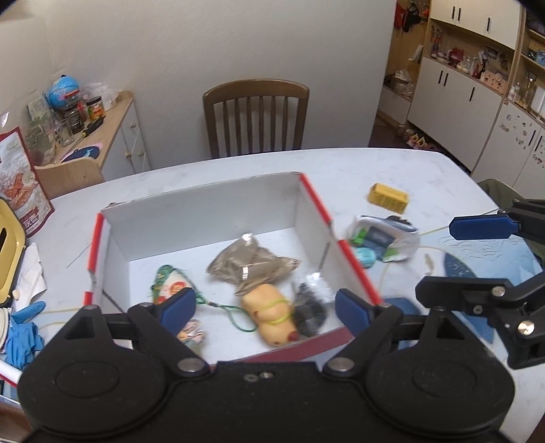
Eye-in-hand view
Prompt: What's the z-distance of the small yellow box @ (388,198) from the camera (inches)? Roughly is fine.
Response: 17

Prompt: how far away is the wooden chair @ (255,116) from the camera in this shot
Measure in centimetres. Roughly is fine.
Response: 106

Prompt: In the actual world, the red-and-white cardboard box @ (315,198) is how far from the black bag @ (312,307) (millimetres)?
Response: 130

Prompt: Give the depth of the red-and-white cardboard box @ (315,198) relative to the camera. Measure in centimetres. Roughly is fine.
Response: 31

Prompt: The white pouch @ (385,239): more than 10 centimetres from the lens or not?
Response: Yes

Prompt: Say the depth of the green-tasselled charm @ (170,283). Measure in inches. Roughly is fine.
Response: 11

